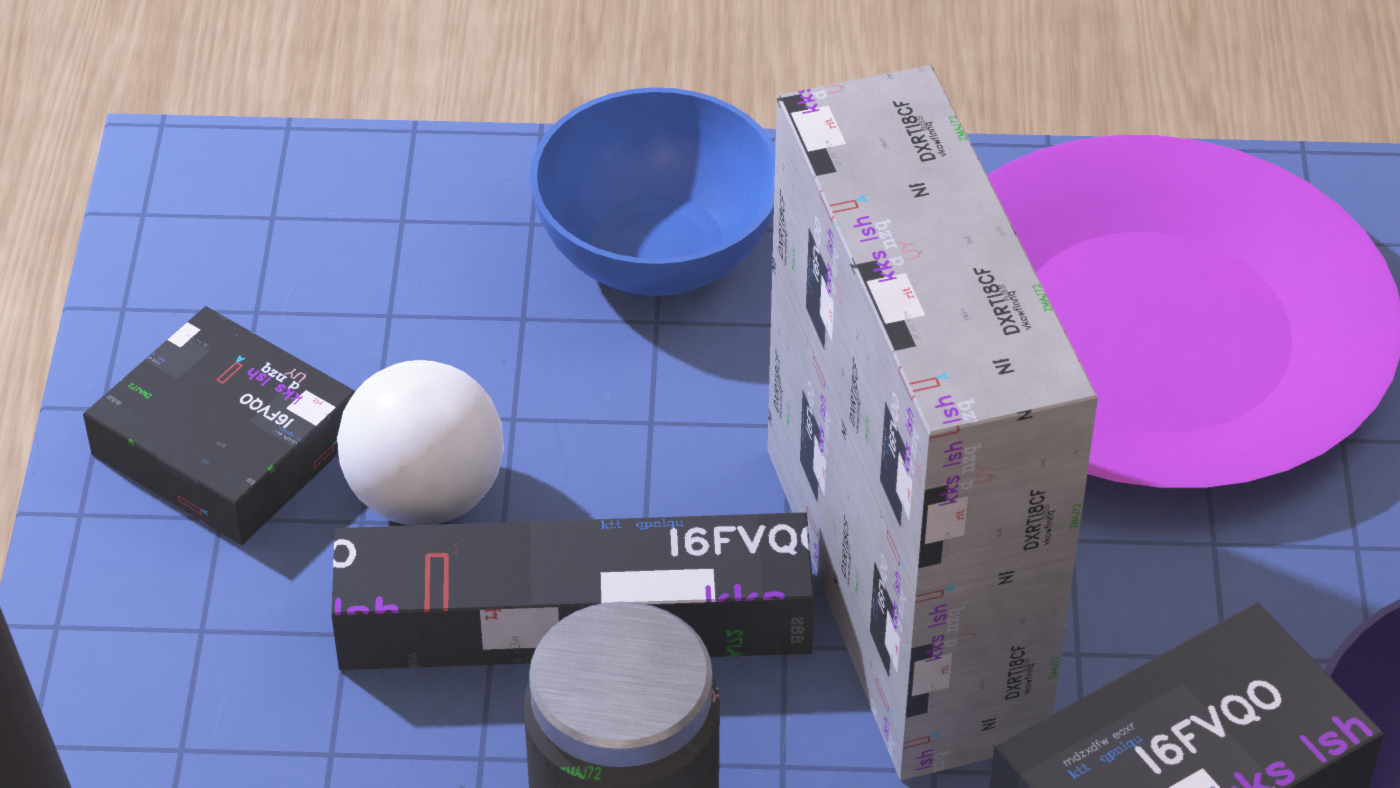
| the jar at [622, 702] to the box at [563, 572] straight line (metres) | 0.13 |
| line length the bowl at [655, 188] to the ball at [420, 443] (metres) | 0.22 |
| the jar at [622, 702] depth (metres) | 1.11 |
